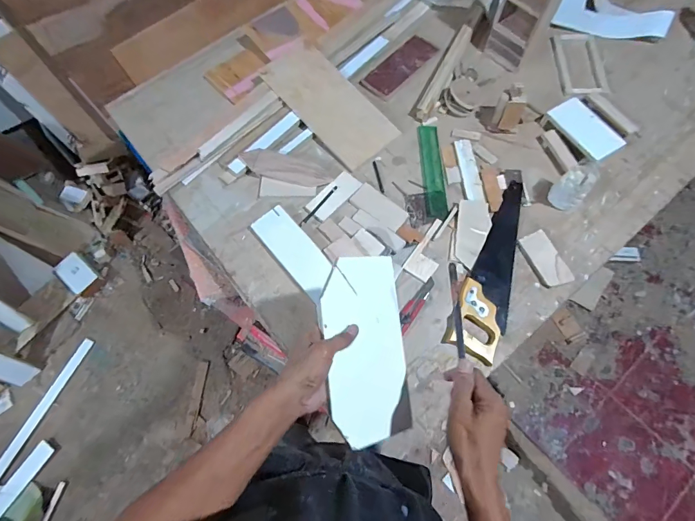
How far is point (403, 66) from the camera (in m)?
0.961
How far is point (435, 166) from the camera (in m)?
0.849
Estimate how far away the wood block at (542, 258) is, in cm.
76.2
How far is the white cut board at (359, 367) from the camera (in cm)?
49.7
